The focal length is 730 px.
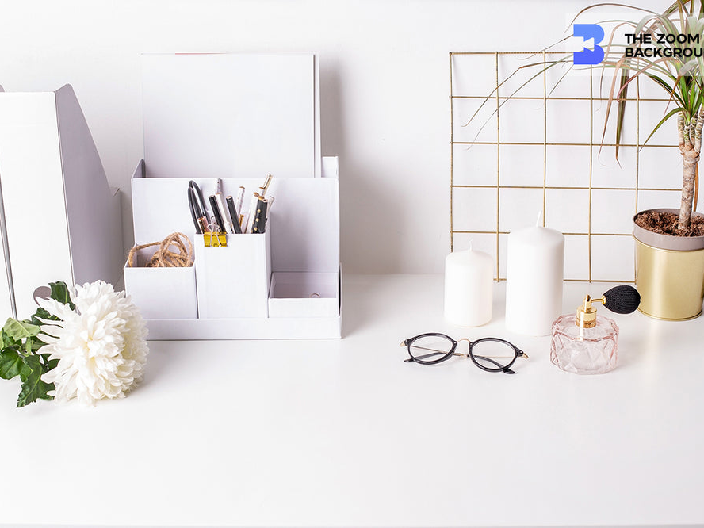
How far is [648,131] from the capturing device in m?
1.17

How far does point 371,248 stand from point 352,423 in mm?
481

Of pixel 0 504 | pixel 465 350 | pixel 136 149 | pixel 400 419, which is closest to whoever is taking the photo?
pixel 0 504

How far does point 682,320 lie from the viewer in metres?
1.05

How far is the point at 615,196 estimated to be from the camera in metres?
1.20

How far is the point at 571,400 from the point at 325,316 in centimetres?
34

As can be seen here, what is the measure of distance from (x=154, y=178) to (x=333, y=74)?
327mm

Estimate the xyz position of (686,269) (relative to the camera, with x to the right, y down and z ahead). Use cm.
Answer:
(47, 1, 102)

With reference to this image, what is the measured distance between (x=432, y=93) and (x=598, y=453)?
635 millimetres

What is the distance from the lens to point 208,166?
1.15 metres

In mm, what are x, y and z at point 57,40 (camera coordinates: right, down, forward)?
(-458, -348, 1143)

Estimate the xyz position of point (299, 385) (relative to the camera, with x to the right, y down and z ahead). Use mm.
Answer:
(-65, 149, 900)

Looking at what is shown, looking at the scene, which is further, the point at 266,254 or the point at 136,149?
the point at 136,149

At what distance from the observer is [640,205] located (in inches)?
47.5

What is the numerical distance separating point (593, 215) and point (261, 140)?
0.56 metres

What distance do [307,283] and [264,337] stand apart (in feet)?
0.43

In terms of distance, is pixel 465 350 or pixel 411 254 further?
pixel 411 254

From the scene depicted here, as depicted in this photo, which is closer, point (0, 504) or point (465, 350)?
point (0, 504)

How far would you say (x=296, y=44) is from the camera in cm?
115

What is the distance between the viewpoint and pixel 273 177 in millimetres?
1111

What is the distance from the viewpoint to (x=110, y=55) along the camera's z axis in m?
1.15

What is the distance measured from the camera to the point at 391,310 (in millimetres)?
1109

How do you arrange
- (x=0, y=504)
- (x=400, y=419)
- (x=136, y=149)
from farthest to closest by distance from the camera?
(x=136, y=149) → (x=400, y=419) → (x=0, y=504)
